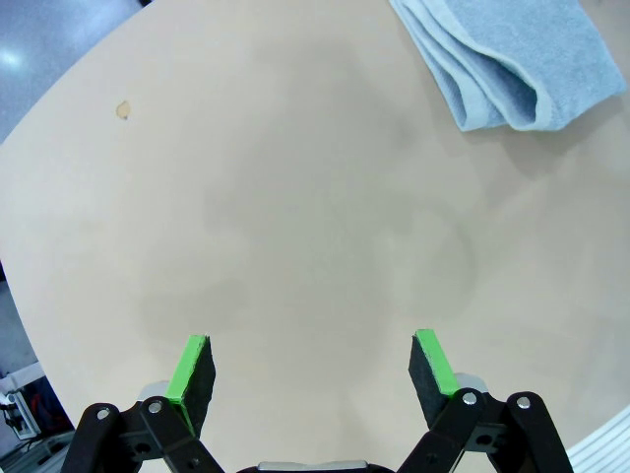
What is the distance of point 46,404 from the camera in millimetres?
1209

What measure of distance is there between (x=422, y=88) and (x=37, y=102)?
410 millimetres

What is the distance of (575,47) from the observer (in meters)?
0.23

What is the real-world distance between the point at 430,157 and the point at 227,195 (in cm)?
16.0

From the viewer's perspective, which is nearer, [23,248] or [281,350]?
[281,350]

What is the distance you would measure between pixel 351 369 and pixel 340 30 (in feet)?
0.90

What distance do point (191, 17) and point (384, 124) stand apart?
20.7 cm

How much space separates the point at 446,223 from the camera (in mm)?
257

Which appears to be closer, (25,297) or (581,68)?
(581,68)

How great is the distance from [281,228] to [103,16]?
1.69m

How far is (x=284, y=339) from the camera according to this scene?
277 mm

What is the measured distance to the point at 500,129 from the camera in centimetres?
24.7

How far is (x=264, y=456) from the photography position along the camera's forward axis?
287 mm

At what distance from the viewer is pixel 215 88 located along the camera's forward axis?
27.3 centimetres

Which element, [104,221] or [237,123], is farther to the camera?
[104,221]

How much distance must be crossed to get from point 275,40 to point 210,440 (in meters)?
0.36

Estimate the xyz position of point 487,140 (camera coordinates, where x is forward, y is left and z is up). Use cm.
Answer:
(24.8, -13.5, 7.9)

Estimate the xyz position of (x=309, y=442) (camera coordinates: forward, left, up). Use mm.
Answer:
(280, 4, -176)

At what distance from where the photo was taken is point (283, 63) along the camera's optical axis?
0.870ft

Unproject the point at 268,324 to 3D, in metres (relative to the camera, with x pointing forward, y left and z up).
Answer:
(0.278, 0.036, -0.066)

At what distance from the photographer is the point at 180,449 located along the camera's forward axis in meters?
0.07
